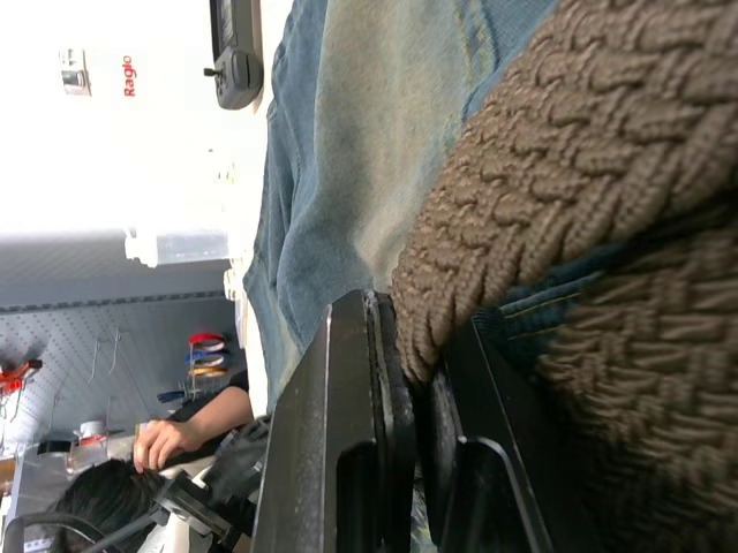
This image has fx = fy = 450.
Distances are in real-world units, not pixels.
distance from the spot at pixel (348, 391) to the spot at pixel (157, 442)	96.5 cm.
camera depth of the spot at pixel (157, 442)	87.3 cm.
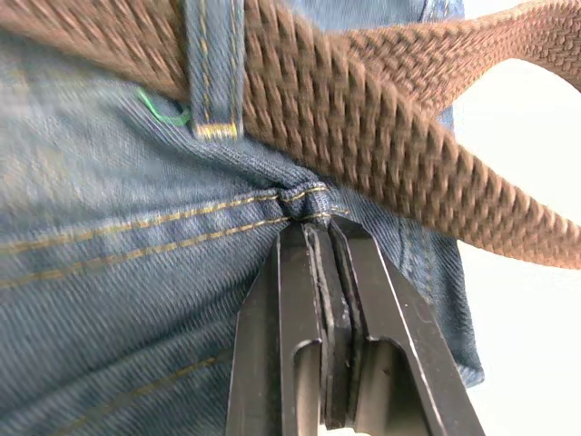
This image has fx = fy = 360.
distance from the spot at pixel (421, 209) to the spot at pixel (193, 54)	6.7 cm.
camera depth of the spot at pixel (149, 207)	8.3 cm.
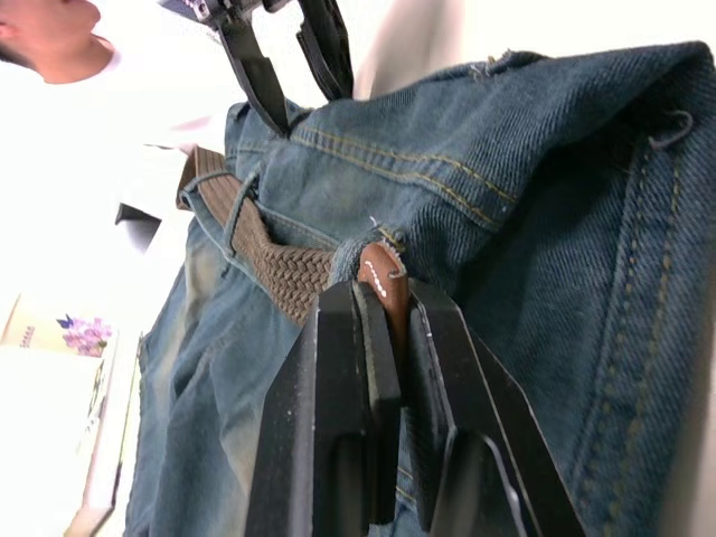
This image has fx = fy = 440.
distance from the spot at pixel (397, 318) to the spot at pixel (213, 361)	19.6 cm.
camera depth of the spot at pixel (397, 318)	7.8 cm.
